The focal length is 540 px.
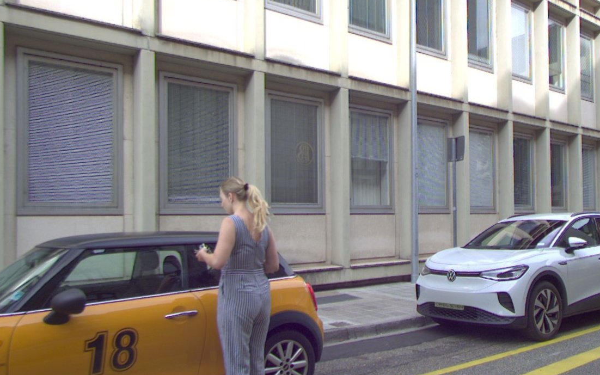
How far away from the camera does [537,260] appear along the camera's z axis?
21.2 feet

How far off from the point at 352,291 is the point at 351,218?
1732mm

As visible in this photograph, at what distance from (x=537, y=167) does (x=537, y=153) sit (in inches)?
15.7

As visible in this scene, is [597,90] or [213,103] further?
[597,90]

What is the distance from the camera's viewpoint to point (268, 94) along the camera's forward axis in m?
10.2

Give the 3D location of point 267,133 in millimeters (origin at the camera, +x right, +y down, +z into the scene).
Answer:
(-579, -957, 10135)

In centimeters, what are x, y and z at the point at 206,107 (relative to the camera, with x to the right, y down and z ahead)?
(-167, -139, 1008)

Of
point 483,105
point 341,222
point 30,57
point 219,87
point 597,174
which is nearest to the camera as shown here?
point 30,57

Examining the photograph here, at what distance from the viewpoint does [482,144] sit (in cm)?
1393

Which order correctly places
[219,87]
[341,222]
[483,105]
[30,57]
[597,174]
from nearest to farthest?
[30,57] < [219,87] < [341,222] < [483,105] < [597,174]

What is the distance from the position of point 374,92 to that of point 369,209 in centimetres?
239

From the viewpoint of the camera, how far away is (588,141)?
17.2 m

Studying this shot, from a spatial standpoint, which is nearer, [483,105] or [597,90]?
[483,105]

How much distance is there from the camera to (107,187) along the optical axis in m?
8.57

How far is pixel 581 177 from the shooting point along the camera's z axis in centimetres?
1626

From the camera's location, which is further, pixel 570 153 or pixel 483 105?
pixel 570 153

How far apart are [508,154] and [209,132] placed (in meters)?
8.33

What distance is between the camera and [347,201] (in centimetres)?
1077

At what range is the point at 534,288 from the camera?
6.40m

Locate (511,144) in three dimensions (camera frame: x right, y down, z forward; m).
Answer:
(5.72, -1.12, 14.10)

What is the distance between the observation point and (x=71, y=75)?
8401 millimetres

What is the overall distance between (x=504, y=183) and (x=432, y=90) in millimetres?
3730

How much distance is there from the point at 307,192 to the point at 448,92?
185 inches
